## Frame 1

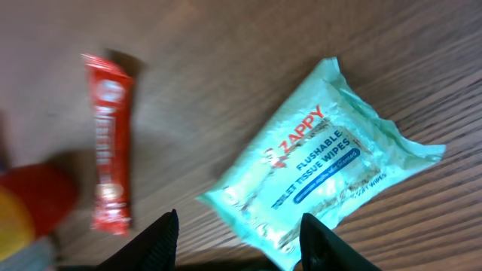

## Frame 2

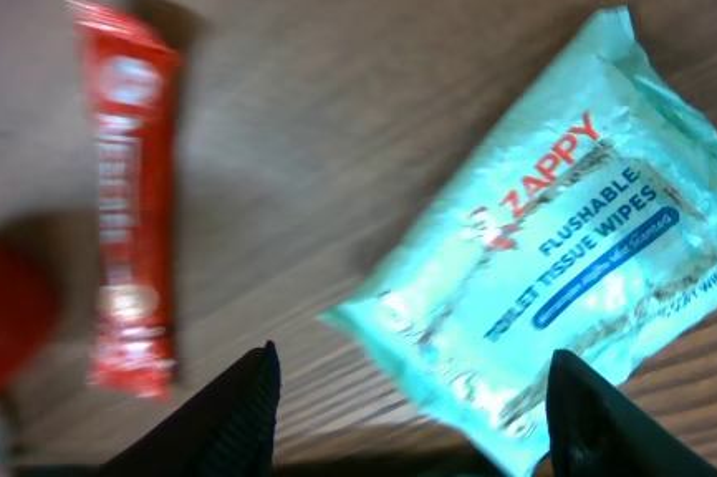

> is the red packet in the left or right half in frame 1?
Left.
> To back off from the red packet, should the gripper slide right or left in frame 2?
Right.
